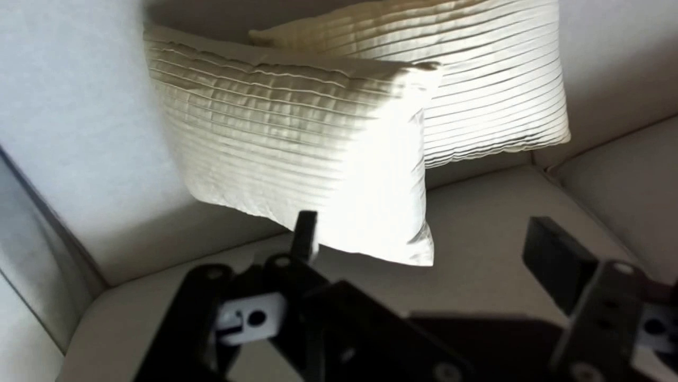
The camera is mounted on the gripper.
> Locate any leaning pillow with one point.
(275, 138)
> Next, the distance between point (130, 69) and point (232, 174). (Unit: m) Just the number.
0.28
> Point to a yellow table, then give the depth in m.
not in this picture
